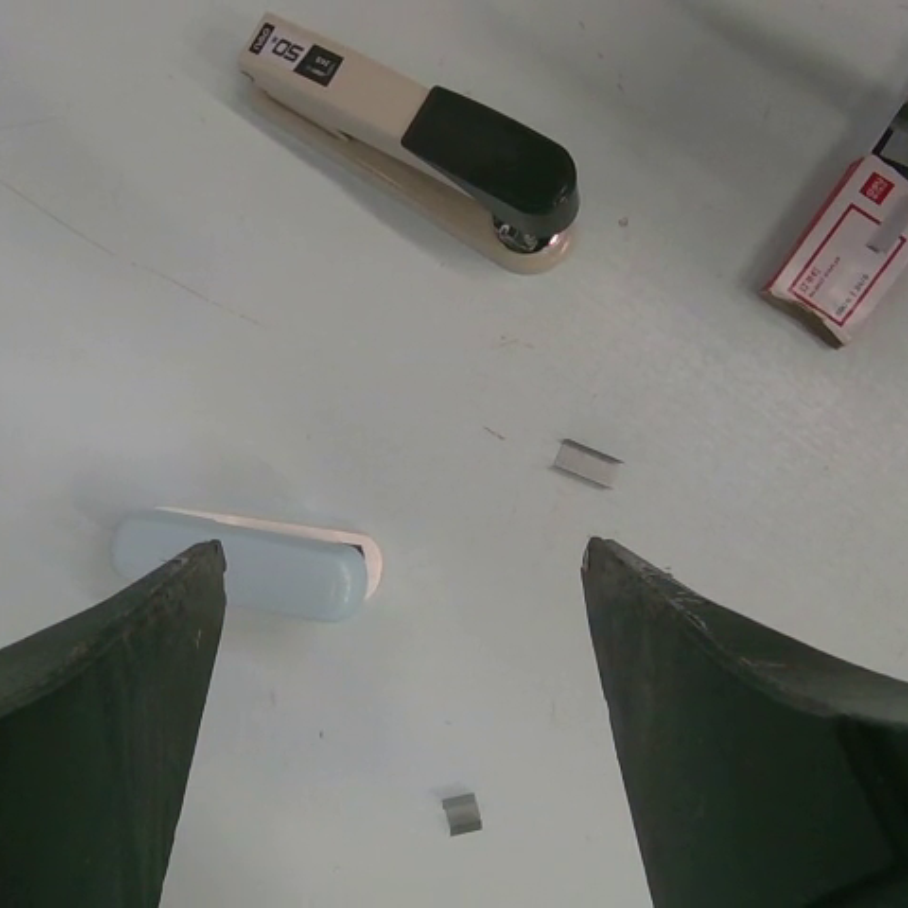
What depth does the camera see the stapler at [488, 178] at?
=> 0.259 m.
